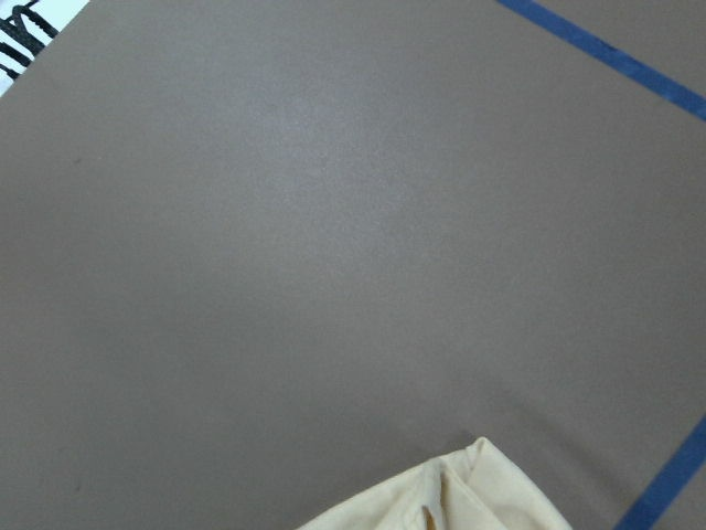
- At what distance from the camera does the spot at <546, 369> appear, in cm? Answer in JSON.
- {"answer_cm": 21.5}
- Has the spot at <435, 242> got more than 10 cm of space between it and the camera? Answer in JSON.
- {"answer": true}
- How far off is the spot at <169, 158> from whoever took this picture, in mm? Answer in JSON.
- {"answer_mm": 278}
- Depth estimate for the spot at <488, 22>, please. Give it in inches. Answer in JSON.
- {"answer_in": 10.2}
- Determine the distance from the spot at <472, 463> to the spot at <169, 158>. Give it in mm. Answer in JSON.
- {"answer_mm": 215}
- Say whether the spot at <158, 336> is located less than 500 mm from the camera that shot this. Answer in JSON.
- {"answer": true}
